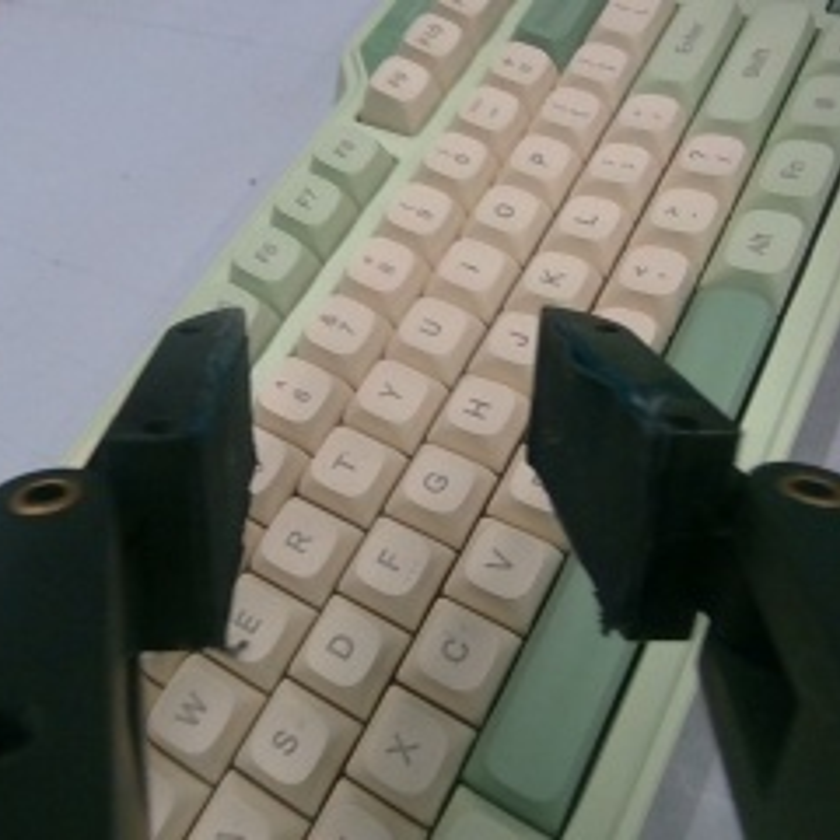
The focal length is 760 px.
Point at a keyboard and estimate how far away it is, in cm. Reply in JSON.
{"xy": [617, 159], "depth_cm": 18.7}
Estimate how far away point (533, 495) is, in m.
0.149
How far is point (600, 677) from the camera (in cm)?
13.2
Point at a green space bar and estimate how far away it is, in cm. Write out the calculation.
Location: (526, 768)
Edge pixels: (512, 674), (607, 718)
Apparent size = sqrt((607 - 512)^2 + (718 - 674)^2) = 105 px
Physical size ≈ 1.8 cm
Depth = focal length * physical size / apparent size = 760 * 1.8 / 105 = 13.0 cm
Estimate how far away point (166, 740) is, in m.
0.139
